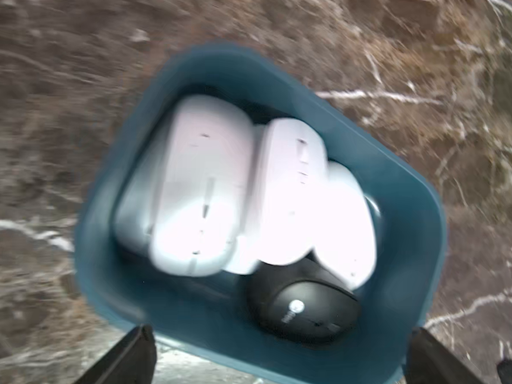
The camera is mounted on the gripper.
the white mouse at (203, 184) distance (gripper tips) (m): 0.099
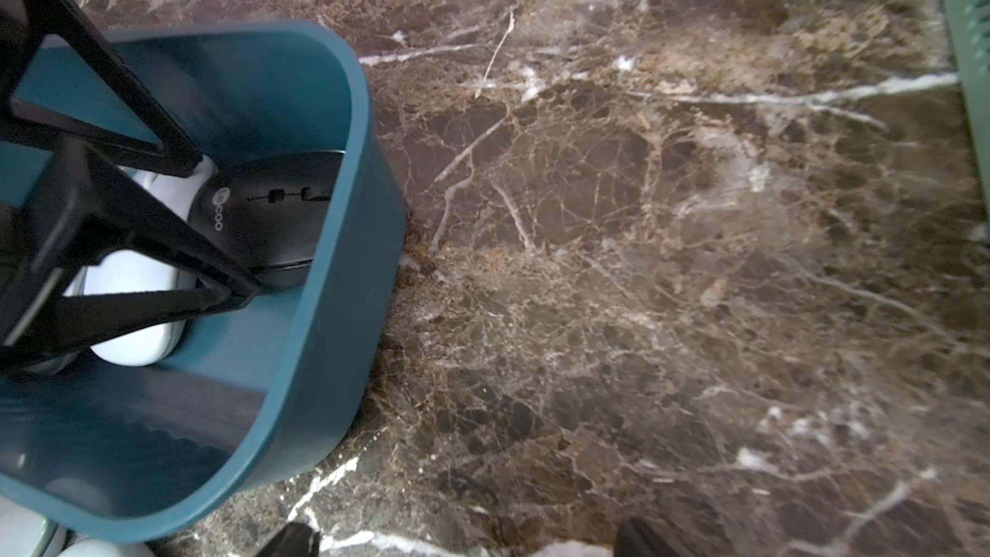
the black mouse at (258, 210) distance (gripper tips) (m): 0.166
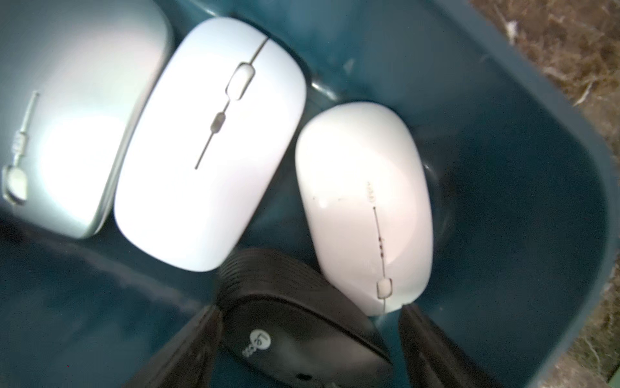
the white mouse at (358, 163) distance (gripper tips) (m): 0.067
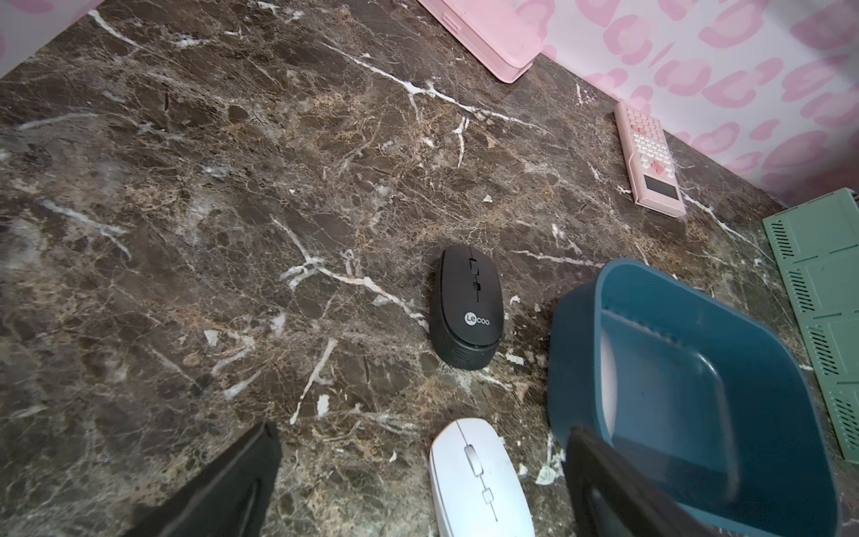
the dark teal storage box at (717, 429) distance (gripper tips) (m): 0.378
